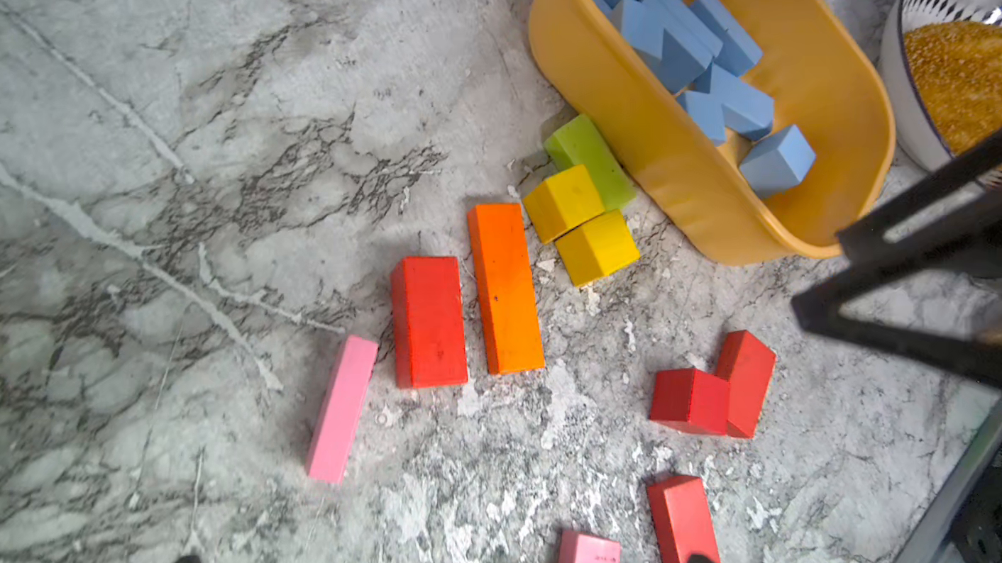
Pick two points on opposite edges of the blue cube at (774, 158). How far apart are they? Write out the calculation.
Actual size ≈ 3.6 cm
Opposite edges: (762, 140), (793, 186)
Size in pixels = √((793 − 762)² + (186 − 140)²) = 55 px
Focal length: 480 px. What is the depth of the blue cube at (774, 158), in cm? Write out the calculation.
Distance from the camera = focal length × actual size / size in pixels = 480 × 3.6 / 55 = 31.4 cm
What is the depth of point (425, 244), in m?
0.259
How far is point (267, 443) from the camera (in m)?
0.218
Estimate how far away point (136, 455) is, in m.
0.201
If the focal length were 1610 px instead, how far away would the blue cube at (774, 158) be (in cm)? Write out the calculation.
Distance from the camera = focal length × actual size / size in pixels = 1610 × 3.6 / 55 = 105.4 cm
